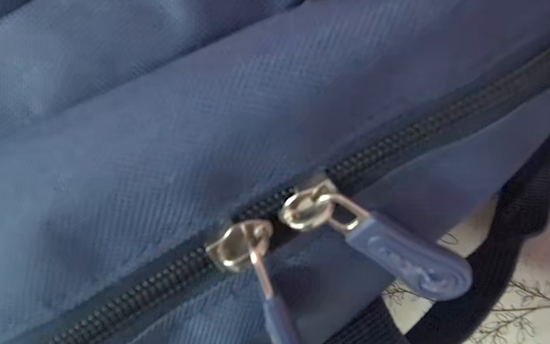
the point at x=325, y=144 range from camera	9.4 cm
the point at x=245, y=135 camera distance	9.0 cm
distance from camera to the point at x=285, y=44	8.8 cm
